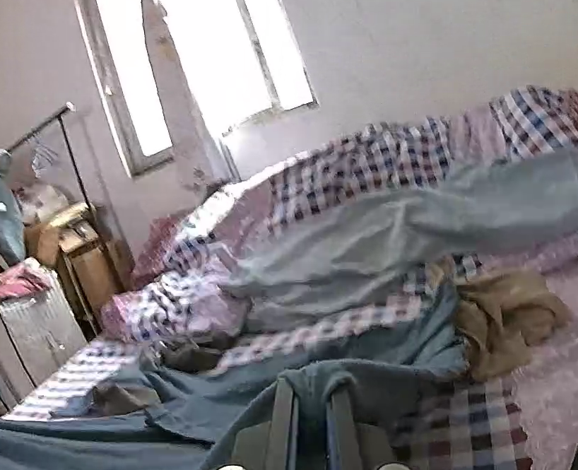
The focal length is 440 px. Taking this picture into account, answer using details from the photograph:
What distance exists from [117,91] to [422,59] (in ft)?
4.627

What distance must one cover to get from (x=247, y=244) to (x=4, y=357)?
112.8 centimetres

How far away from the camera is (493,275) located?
69.7 cm

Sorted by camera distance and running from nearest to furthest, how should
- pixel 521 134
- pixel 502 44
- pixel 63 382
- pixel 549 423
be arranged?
1. pixel 549 423
2. pixel 521 134
3. pixel 63 382
4. pixel 502 44

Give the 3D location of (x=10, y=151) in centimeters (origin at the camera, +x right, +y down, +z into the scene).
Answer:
(-142.9, -46.2, 188.8)

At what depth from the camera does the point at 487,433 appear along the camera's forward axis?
0.441 meters

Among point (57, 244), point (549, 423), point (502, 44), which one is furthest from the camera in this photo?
point (57, 244)

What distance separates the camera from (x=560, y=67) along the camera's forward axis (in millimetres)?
1311

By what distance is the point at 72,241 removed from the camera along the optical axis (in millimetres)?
1815

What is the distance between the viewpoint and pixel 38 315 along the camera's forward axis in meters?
1.558

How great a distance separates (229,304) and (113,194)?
1.229 meters

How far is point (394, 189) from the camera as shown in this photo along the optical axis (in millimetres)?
1155

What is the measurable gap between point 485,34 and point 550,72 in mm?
280

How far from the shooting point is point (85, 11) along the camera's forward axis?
6.068ft

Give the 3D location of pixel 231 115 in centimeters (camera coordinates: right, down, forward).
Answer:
(-25.6, -53.0, 186.9)

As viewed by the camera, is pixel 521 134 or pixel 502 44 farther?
pixel 502 44

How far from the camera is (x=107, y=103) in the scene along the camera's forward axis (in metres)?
1.923

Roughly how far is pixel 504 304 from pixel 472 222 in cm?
34.9

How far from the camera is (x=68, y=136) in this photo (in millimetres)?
2003

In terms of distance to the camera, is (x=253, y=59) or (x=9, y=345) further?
(x=253, y=59)

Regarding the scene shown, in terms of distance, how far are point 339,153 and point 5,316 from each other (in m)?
1.369

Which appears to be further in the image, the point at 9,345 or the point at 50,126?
the point at 50,126

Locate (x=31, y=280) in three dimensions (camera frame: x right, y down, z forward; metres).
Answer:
(-1.067, 0.161, 1.569)
